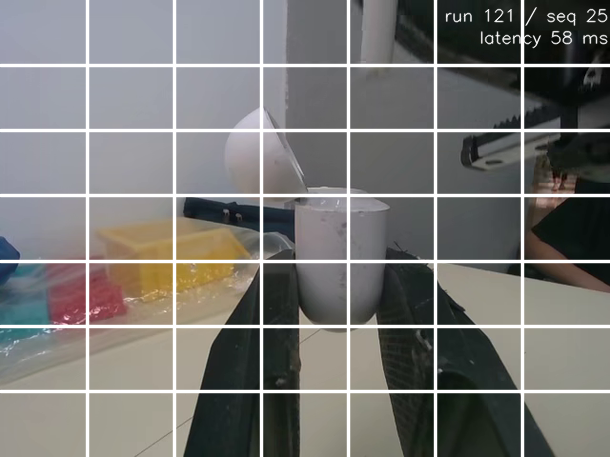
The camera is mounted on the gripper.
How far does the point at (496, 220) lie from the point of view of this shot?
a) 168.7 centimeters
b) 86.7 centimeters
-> b
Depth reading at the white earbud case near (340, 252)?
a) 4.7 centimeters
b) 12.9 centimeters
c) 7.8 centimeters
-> c
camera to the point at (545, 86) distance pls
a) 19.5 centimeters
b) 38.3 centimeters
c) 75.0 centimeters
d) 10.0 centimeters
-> d
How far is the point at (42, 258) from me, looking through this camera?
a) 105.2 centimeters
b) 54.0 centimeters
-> b
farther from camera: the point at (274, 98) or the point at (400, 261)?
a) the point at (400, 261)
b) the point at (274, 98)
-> b
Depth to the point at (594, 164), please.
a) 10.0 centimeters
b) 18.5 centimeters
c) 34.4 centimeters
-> a
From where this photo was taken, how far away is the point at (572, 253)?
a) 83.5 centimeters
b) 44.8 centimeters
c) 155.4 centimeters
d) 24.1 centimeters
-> a
